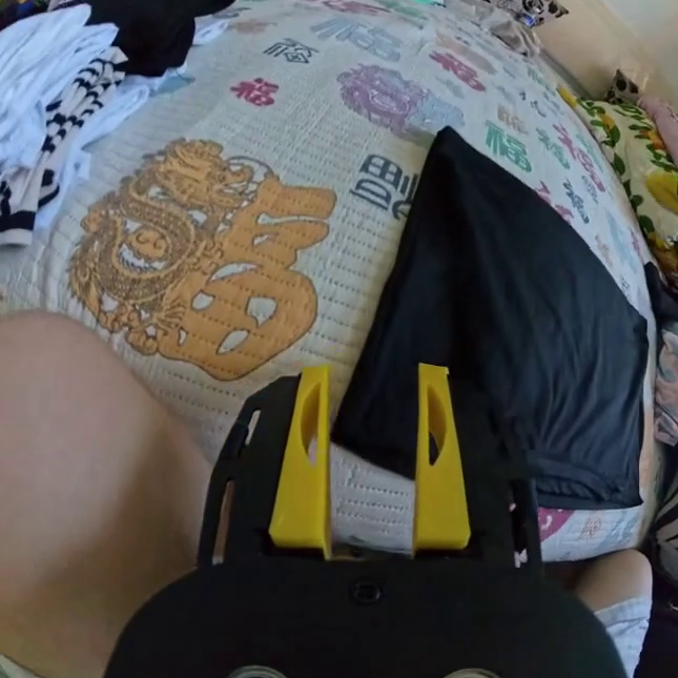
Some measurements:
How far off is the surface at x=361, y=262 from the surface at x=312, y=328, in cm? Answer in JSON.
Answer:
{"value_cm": 6.4}
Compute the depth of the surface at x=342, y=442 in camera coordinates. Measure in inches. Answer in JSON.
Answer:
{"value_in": 7.2}
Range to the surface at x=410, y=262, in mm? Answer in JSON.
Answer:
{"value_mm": 224}
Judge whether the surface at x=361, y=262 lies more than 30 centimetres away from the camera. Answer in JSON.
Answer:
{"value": false}
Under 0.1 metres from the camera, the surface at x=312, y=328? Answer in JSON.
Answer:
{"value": false}
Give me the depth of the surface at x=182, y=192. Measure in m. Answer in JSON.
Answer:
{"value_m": 0.188}
